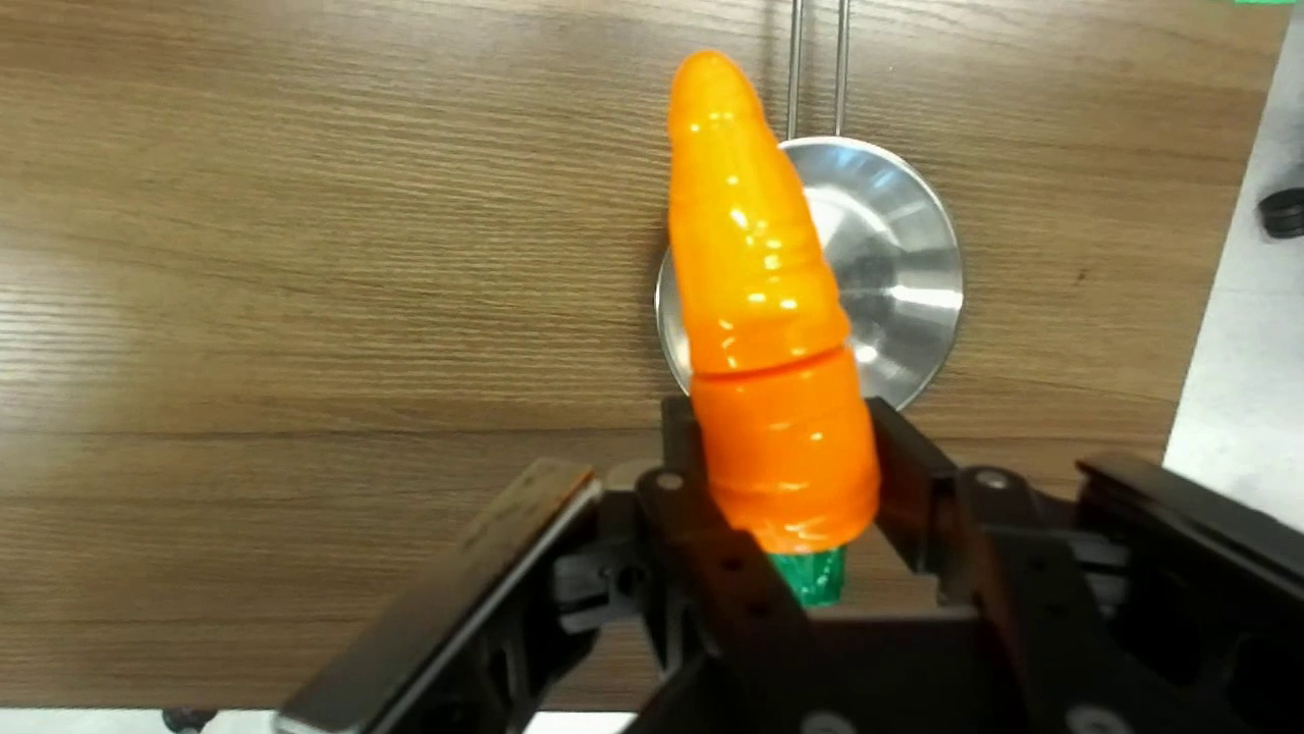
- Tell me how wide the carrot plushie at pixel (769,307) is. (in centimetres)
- Around 3.0cm across.
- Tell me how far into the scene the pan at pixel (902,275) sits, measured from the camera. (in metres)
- Its depth is about 0.353m.
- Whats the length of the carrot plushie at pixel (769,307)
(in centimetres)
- Looks like 11.3cm.
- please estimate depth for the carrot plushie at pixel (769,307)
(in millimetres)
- Roughly 141mm from the viewpoint.
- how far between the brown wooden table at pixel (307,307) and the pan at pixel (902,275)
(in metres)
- Estimated: 0.274m.
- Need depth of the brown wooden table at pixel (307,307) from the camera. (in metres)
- Estimated at 0.336m.
